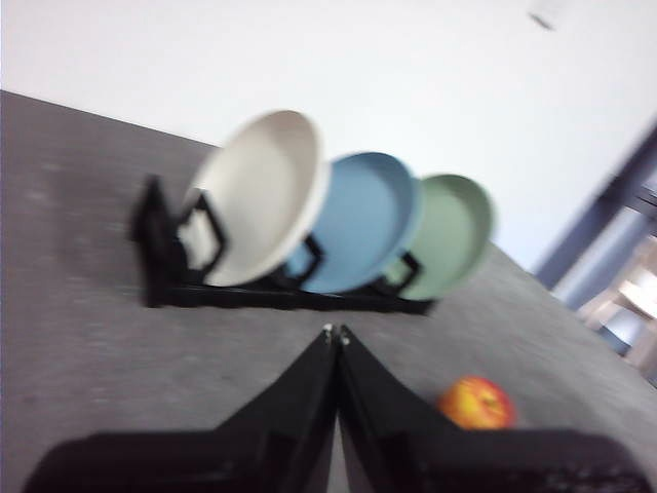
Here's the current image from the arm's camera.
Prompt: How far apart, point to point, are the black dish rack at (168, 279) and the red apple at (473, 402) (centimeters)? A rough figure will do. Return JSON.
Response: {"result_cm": 32}

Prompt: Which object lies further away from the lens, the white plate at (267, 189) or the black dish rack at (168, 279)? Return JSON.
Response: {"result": "white plate"}

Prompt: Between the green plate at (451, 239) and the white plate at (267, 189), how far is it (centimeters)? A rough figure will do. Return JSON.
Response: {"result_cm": 28}

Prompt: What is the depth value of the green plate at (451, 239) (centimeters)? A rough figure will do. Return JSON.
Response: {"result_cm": 65}

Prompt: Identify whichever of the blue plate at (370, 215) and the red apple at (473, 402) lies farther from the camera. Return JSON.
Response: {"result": "blue plate"}

